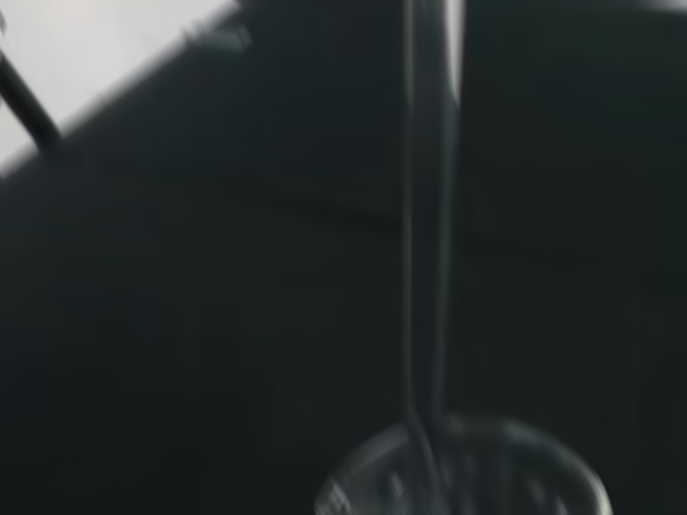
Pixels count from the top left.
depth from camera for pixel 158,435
44 cm.
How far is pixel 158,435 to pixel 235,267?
12 cm.
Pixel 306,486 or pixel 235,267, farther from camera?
Pixel 235,267.
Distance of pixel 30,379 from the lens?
47 cm.
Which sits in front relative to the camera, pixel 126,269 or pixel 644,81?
Pixel 126,269.
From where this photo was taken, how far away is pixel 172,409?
45 cm.
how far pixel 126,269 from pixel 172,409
11 cm.
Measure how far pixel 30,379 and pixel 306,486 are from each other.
14 cm.
